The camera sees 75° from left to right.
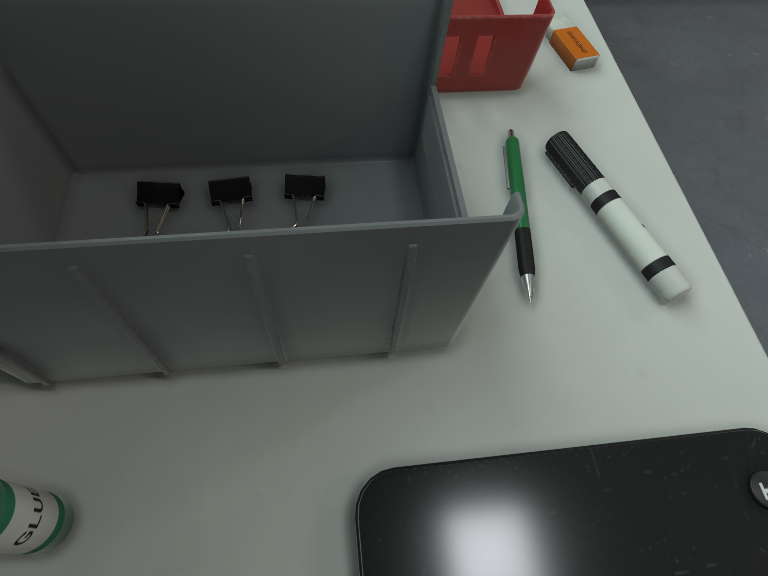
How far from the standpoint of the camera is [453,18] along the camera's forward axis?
1.087 ft

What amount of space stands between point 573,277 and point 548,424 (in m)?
0.097

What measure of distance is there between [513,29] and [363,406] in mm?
270

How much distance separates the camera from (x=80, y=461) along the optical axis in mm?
245

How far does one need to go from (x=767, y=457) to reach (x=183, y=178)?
1.196ft

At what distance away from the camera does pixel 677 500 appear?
23.6 centimetres

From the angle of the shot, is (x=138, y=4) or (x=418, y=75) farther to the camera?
(x=418, y=75)

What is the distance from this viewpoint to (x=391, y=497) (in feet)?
0.752

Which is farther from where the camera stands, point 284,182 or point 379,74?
point 284,182

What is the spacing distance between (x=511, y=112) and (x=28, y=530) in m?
0.379

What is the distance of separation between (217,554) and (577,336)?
22.0cm

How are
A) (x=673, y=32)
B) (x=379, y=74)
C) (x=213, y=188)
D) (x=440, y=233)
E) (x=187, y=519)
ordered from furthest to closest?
(x=673, y=32) → (x=213, y=188) → (x=379, y=74) → (x=187, y=519) → (x=440, y=233)

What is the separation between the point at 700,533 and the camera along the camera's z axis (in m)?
0.230

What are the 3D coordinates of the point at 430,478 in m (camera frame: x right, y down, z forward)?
(0.022, 0.088, 0.234)

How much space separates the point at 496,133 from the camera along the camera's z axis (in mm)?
372

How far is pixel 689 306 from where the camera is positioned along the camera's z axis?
1.015 feet

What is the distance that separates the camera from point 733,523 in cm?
23.3

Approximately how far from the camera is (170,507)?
0.781ft

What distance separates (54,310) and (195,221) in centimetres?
12.9

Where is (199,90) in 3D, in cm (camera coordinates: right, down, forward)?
(-10.4, -11.1, 28.4)

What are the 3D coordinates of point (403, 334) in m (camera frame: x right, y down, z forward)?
(0.010, 0.024, 0.259)

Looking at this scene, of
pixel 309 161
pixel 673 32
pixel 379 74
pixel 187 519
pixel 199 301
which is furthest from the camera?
pixel 673 32

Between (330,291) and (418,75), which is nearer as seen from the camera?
(330,291)
